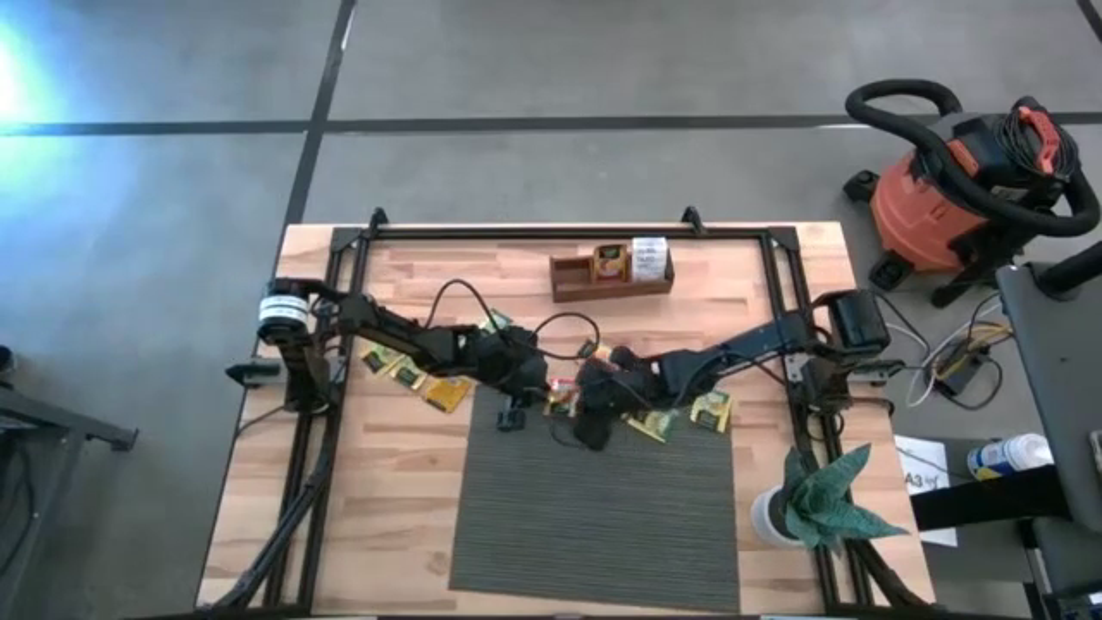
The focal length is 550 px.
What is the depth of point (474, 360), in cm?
87.2
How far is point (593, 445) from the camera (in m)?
0.905
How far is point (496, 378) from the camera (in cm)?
93.5
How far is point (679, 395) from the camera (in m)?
0.798
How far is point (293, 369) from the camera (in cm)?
83.8
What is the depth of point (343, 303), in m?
0.727
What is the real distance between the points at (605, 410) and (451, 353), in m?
0.277
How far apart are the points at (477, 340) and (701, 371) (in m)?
0.352
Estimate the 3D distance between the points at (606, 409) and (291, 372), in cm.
50.8
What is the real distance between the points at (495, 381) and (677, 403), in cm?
31.2
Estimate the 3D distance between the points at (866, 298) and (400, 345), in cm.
62.5
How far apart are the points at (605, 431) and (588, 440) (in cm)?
3.6
